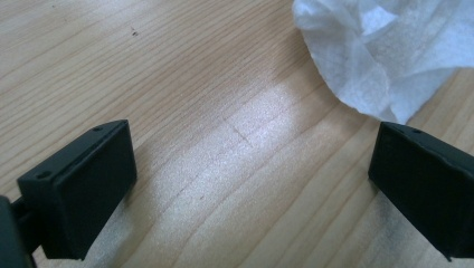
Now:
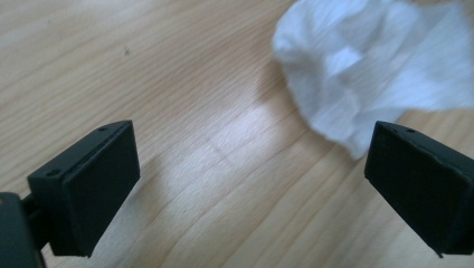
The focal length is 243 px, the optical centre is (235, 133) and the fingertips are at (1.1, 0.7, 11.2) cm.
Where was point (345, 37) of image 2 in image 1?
[375, 1]
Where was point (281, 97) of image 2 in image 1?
[302, 73]
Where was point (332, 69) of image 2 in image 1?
[364, 31]
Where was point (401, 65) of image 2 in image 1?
[444, 23]
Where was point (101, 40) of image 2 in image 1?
[107, 23]
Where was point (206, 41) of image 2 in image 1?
[218, 20]
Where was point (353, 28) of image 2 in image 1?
out of view
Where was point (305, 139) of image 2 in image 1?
[332, 116]
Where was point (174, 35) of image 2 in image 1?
[185, 14]
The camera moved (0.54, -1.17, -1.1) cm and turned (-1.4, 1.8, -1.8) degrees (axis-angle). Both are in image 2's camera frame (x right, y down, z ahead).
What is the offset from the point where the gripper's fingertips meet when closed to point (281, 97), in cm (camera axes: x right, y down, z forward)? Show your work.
Match in image 1: (302, 73)
Lens distortion: small
With the camera's turn undone = (302, 73) rotated by (1.4, -1.8, 1.8) degrees = (296, 69)
Parallax in y = 69 − 97 = -28 px
Pixels from centre = 69 − 133 = -64 px
Depth = (focal length × move down − pixels from centre × move ahead) ÷ parallax = (243 × (-1.17) − (-64) × (-1.1)) ÷ (-28) = (-284.31 − 70.4) ÷ (-28) = -354.71 ÷ (-28) = 12.7 cm
Right of the camera = (x − centre x) × depth ÷ focal length = (281 − 235) × 12.7 ÷ 243 = 2.4 cm
Down from the camera = (y − centre y) × depth ÷ focal length = (97 − 133) × 12.7 ÷ 243 = -1.9 cm
From the fingertips = (right, down, depth) − fingertips = (2.4, -1.9, 12.7) − (1.1, 0.7, 11.2) = (1.3, -2.6, 1.5) cm
Between the fingers? no
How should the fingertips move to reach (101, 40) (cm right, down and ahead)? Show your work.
Match in image 1: (107, 23)
Lens distortion: small
With the camera's turn undone = (107, 23) rotated by (1.4, -1.8, 1.8) degrees = (99, 10)
Parallax in y = 10 − 40 = -30 px
Pixels from centre = 10 − 133 = -123 px
Depth = (focal length × move down − pixels from centre × move ahead) ÷ parallax = (243 × (-1.17) − (-123) × (-1.1)) ÷ (-30) = (-284.31 − 135.3) ÷ (-30) = -419.61 ÷ (-30) = 14.0 cm
Right of the camera = (x − centre x) × depth ÷ focal length = (101 − 235) × 14.0 ÷ 243 = -7.7 cm
Down from the camera = (y − centre y) × depth ÷ focal length = (40 − 133) × 14.0 ÷ 243 = -5.4 cm
From the fingertips = (right, down, depth) − fingertips = (-7.7, -5.4, 14.0) − (1.1, 0.7, 11.2) = (-8.8, -6.1, 2.8) cm
Between the fingers? no
